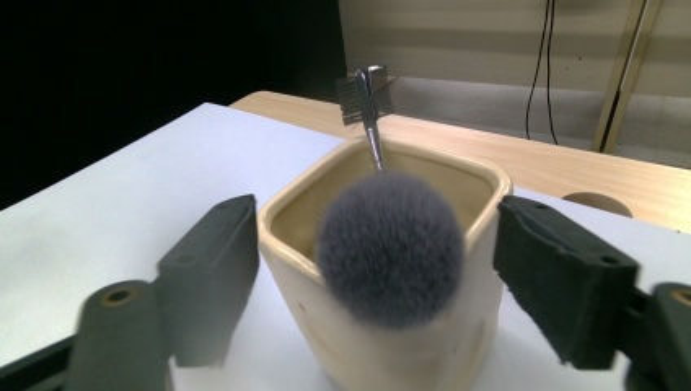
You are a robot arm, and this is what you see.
<question>In a camera coordinate system whose z axis points into the scene, would the round grey makeup brush at x=391, y=248 sit at a higher z than the slim metal-handled comb brush at x=369, y=105?</question>
<answer>no</answer>
<question>Applying a synthetic depth-of-field filter focused right near the lens, which would lose more detail, the slim metal-handled comb brush at x=369, y=105 or the round grey makeup brush at x=391, y=248?</question>
<answer>the slim metal-handled comb brush</answer>
